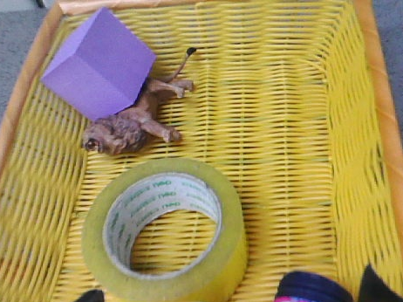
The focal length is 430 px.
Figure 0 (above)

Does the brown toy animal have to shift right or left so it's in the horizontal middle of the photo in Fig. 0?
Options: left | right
right
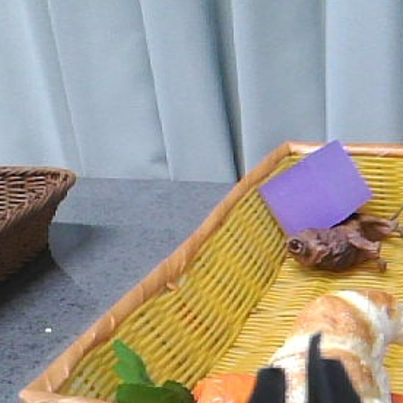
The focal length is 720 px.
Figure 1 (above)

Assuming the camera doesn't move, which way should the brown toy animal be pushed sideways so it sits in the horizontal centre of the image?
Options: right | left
left
